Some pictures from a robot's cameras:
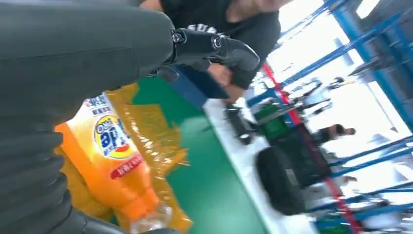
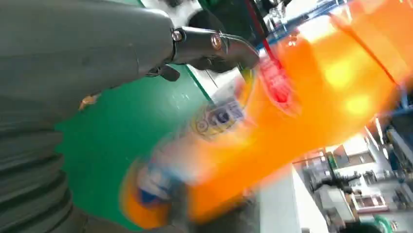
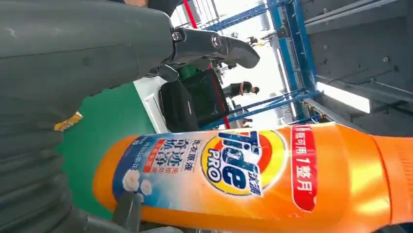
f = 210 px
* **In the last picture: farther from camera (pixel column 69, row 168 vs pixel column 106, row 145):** Pixel column 106, row 145
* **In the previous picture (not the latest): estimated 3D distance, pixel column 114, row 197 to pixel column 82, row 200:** 0.054 meters
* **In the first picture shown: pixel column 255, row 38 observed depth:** 0.761 meters
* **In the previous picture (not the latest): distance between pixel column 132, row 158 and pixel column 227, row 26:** 1.485 meters
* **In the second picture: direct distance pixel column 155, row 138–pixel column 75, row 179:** 0.209 meters
